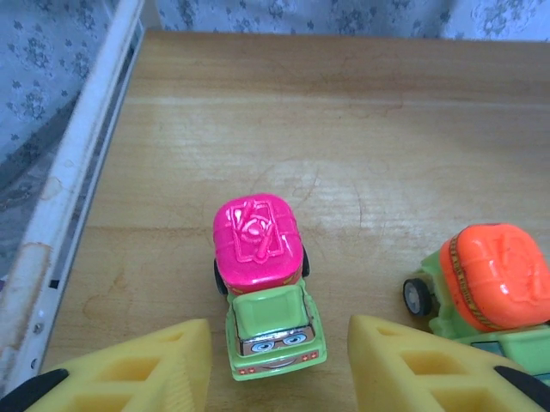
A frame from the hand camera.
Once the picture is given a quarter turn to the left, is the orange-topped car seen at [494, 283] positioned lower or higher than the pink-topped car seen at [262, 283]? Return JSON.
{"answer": "higher"}
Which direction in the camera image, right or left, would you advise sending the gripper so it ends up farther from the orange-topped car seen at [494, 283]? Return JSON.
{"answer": "left"}
